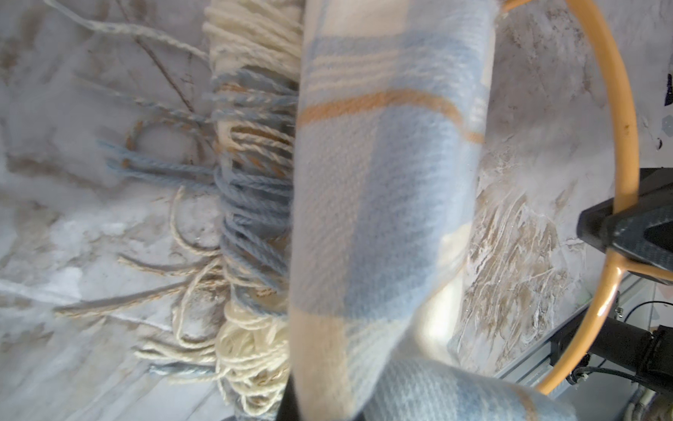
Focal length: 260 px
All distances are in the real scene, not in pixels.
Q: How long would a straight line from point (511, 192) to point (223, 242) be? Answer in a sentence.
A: Point (511, 192) and point (223, 242) sit about 31.4 cm from each other.
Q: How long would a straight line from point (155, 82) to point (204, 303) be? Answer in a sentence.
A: Point (155, 82) and point (204, 303) sit about 13.0 cm from each other.
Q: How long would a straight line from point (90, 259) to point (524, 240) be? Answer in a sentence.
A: Point (90, 259) and point (524, 240) sit about 42.6 cm from each other.
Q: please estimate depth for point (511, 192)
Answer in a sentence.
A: The depth of point (511, 192) is 30.9 cm.
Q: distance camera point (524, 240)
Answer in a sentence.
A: Measured from the camera, point (524, 240) is 33.7 cm away.
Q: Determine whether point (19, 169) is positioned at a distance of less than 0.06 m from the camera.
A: No.
